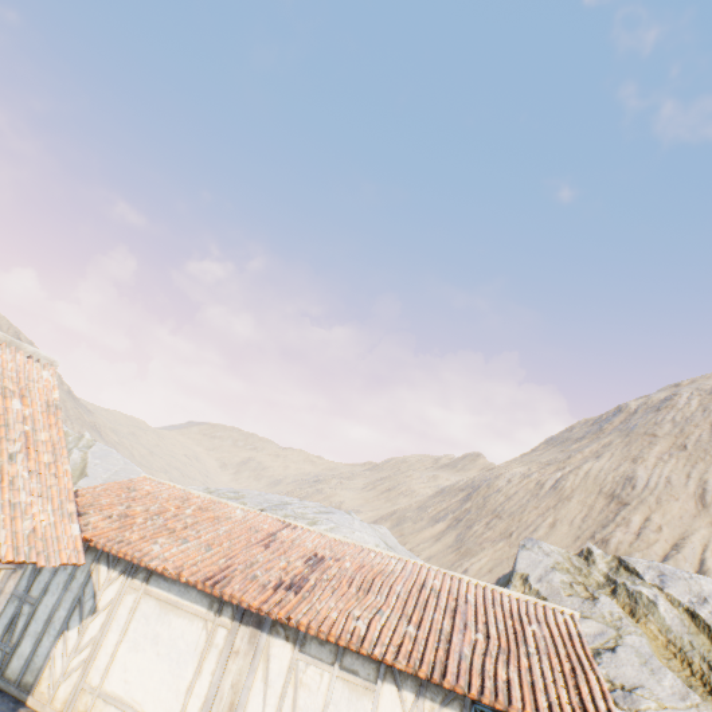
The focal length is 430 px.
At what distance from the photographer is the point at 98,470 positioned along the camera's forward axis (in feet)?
90.8

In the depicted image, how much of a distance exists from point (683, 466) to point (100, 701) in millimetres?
54687

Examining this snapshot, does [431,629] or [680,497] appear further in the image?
[680,497]

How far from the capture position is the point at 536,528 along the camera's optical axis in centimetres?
4421

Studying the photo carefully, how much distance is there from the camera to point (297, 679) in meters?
7.70

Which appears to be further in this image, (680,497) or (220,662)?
(680,497)

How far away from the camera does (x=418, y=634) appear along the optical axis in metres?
7.56

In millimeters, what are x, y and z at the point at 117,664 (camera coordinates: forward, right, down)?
(8422, -4606, 5944)

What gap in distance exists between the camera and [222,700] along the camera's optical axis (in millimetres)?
7844

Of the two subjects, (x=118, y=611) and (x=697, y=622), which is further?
(x=697, y=622)

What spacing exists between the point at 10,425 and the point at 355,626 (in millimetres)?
6639

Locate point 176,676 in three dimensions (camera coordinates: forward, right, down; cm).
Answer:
(813, -334, 595)

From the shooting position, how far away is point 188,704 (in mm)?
7890

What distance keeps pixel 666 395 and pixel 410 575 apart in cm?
7821

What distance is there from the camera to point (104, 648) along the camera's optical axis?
8602 millimetres

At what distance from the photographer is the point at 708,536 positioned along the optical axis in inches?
1371

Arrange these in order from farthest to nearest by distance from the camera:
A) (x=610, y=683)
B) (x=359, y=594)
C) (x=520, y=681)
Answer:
(x=610, y=683), (x=359, y=594), (x=520, y=681)

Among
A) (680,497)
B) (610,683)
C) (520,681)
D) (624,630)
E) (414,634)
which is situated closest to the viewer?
(520,681)

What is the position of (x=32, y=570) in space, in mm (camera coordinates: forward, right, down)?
(9601, -7161, 4740)

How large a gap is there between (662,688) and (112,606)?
43.7 ft

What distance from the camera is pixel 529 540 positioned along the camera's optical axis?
20423 millimetres

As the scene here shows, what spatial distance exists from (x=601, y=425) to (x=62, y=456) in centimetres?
8286

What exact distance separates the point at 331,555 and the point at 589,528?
40365mm
